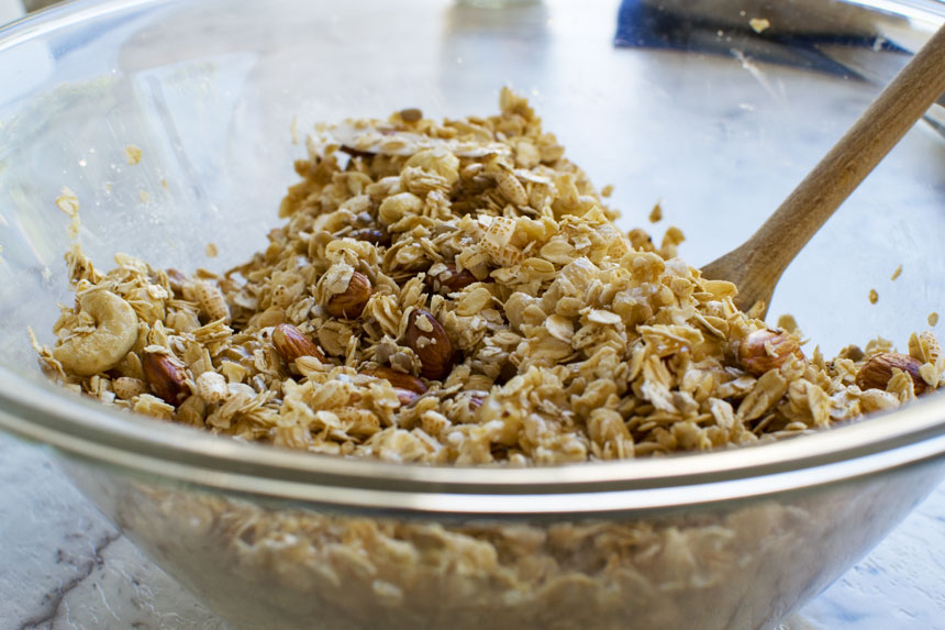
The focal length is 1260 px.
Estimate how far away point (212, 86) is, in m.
0.474
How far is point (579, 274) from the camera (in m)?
0.358
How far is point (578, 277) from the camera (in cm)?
35.7
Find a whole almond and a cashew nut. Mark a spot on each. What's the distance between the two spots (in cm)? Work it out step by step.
Whole almond: pixel (885, 368), depth ≈ 36.4 cm
Cashew nut: pixel (102, 335), depth ≈ 36.8 cm
Difference across the image ≈ 22.7 cm
Depth difference = 36.8 - 36.4 = 0.4 cm
Distance = √(difference across the image² + depth difference²) = √(22.7² + 0.4²) = 22.7 cm
